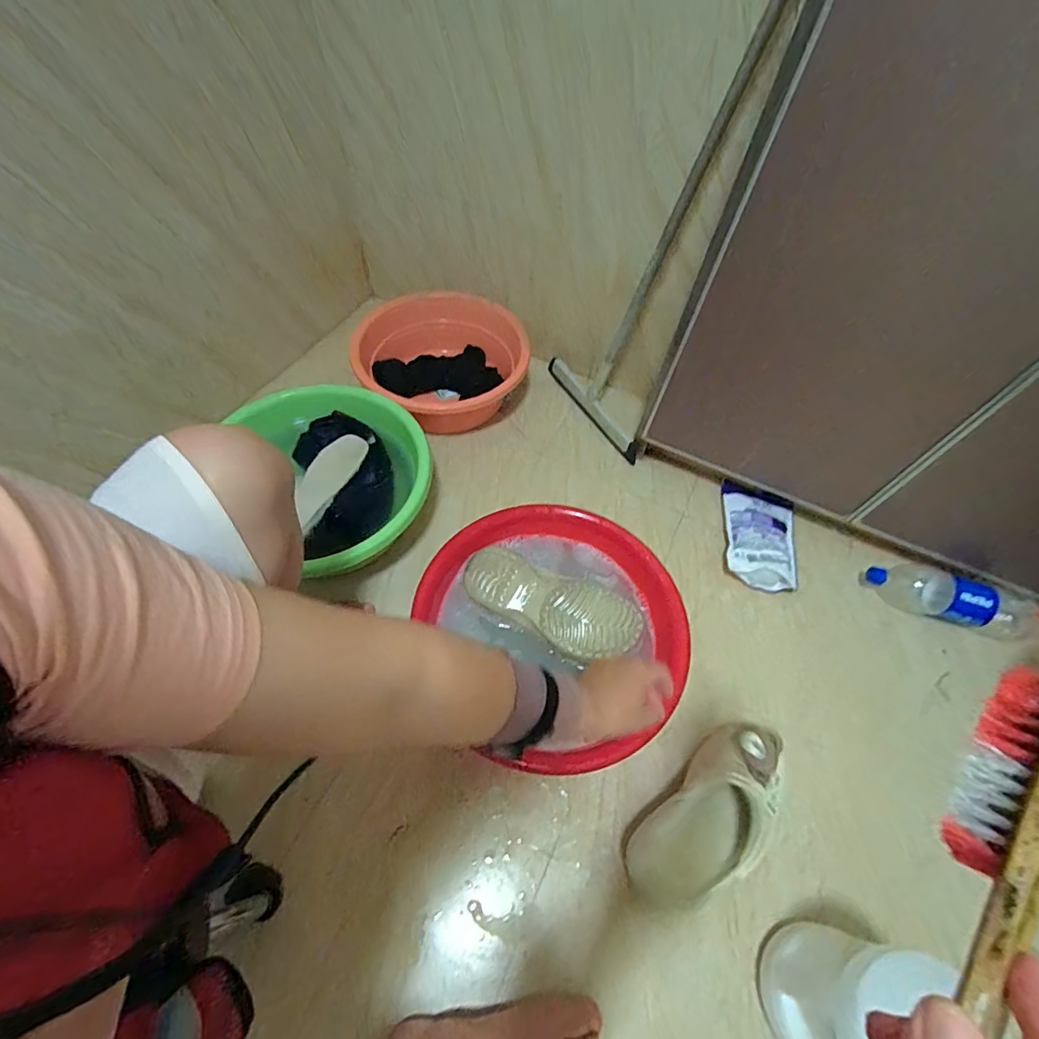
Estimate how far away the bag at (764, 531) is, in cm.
87.8
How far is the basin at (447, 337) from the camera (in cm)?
103.6
